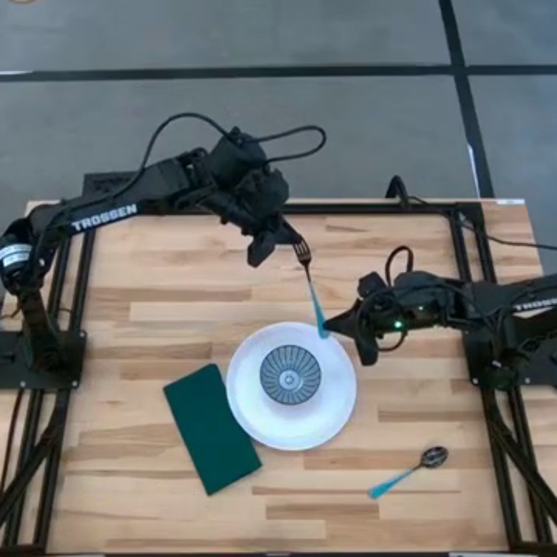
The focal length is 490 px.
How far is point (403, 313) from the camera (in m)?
0.822
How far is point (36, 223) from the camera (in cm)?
67.0
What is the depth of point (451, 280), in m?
0.800
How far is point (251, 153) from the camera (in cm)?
72.1
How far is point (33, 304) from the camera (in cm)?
79.2
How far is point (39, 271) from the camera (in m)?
0.693
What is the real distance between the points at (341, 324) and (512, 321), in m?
0.315
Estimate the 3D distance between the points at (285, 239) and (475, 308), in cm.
32.8
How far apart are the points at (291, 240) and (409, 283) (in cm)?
21.7
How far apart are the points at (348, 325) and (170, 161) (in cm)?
40.9
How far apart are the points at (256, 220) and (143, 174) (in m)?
0.192
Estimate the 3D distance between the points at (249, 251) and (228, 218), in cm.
6.9
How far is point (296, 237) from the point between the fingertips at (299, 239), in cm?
1.4
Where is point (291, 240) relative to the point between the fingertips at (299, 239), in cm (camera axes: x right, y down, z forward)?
-1.4, 0.3, -0.8
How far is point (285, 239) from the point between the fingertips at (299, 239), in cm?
3.0
